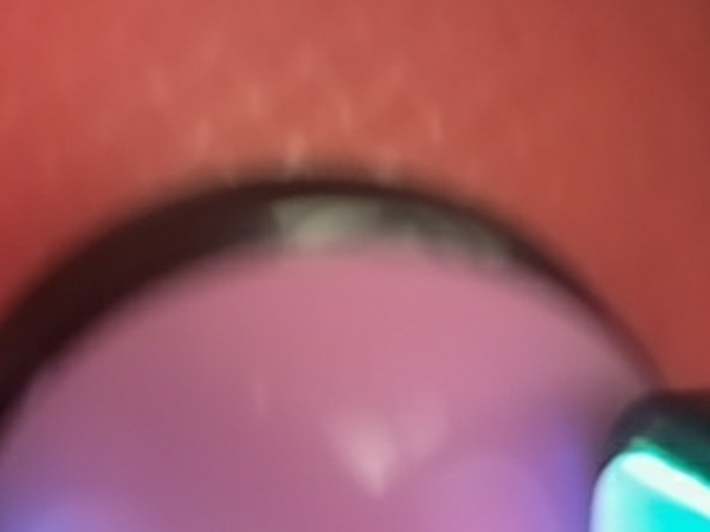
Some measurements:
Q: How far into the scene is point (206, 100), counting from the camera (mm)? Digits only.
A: 94
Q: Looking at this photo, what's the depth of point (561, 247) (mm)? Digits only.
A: 105
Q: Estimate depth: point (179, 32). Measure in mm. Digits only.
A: 93
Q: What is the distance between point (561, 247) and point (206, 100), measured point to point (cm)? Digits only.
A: 4.9
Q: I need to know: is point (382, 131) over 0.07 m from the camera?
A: yes
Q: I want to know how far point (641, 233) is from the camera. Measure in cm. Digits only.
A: 10.7
